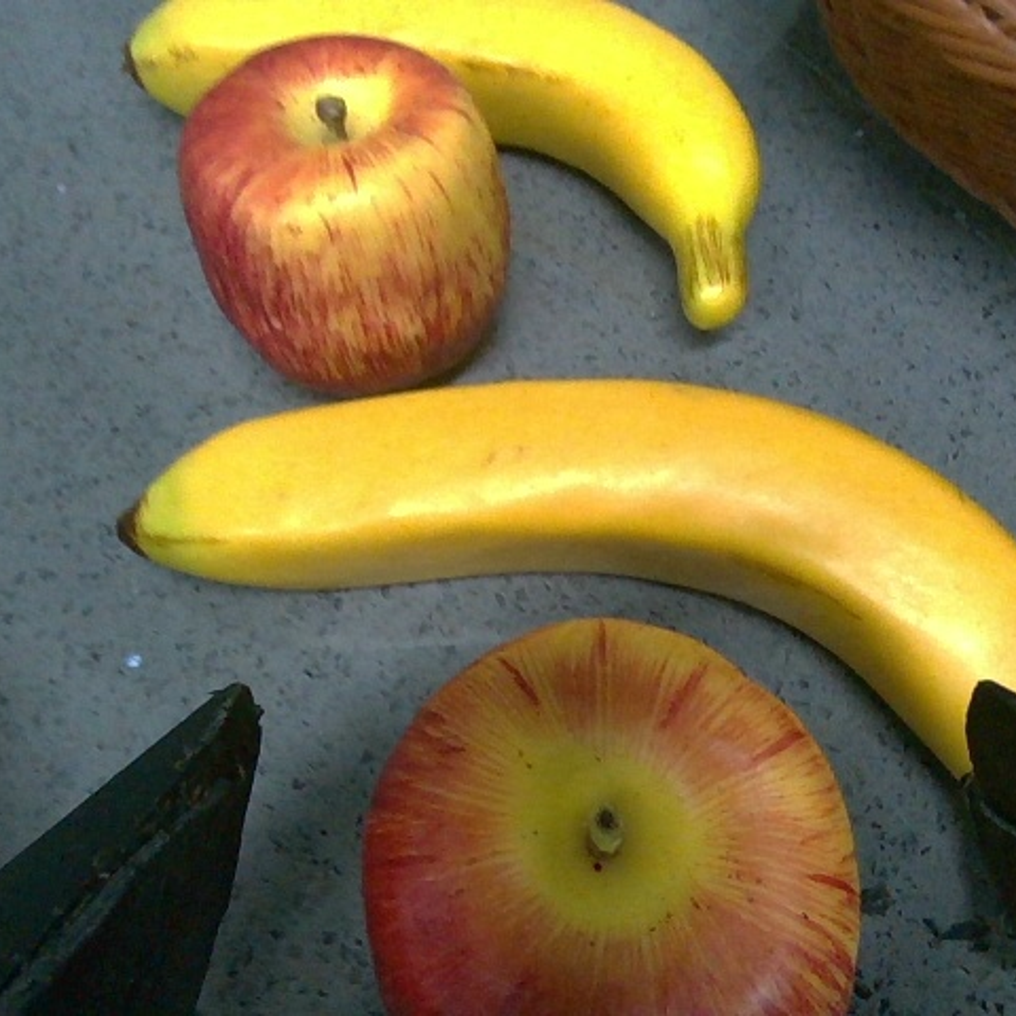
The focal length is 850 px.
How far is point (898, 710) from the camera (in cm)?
15.8
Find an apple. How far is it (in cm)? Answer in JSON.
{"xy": [610, 830], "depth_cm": 9.9}
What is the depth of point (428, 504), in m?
0.155
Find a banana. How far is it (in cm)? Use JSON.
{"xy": [746, 498], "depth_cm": 15.2}
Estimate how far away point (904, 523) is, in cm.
15.0
